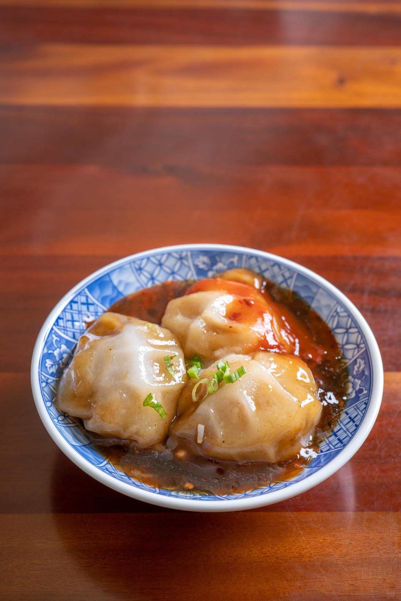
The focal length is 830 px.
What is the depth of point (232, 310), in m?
0.399
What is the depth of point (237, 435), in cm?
35.0
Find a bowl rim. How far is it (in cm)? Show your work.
Pixel: (196, 502)
Endpoints: (33, 391), (379, 398)
Span in the image = √((379 - 33)² + (398 - 391)²) = 346 px
Real span ≈ 14.4 cm
Distance = focal length × real span / span in the image = 830 × 14.4 / 346 = 34.5 cm
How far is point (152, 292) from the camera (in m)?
0.436
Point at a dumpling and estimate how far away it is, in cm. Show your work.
Pixel: (252, 411)
Endpoints: (171, 434), (317, 390)
Span in the image = √((317 - 171)² + (434 - 390)²) = 152 px
Real span ≈ 6.5 cm
Distance = focal length × real span / span in the image = 830 × 6.5 / 152 = 35.5 cm
